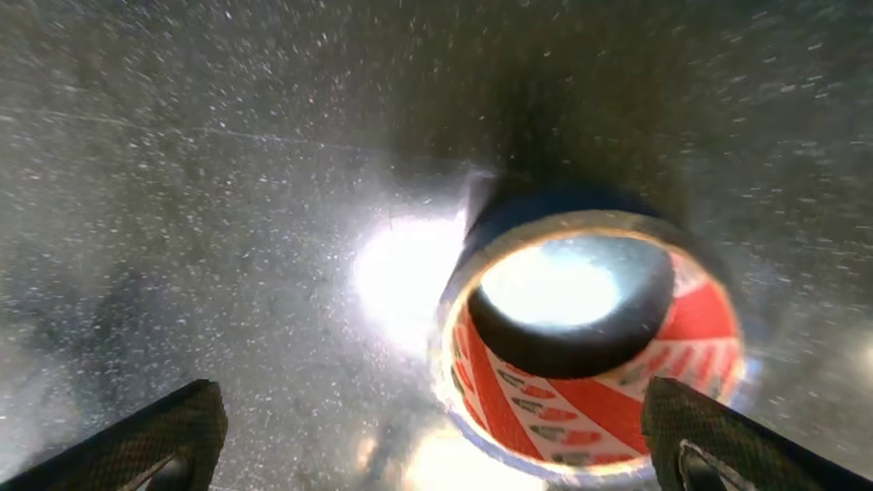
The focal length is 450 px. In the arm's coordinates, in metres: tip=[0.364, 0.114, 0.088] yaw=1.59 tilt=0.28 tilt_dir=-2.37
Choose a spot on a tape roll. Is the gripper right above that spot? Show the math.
Tape roll: at (553, 423)
Spot straight below the gripper: (456, 329)
Offset right in the image ≈ 0.031 m
Offset up in the image ≈ -0.044 m
Image right, in the arm's axes = (cos(yaw), sin(yaw)) = (cos(1.59), sin(1.59)) = (-0.019, 1.000)
Image up, in the arm's axes = (-sin(yaw), cos(yaw)) = (-1.000, -0.019)
Move = offset right × image right + offset up × image up = 0.031 × (-0.019, 1.000) + (-0.044) × (-1.000, -0.019) = (0.043, 0.032) m
New position = tip + move = (0.364, 0.114) + (0.043, 0.032) = (0.407, 0.146) m
Distance to move = √(0.043² + 0.032²) = 0.054 m
Lined up (within 0.02 m)? 0.054 ≥ 0.02, so no
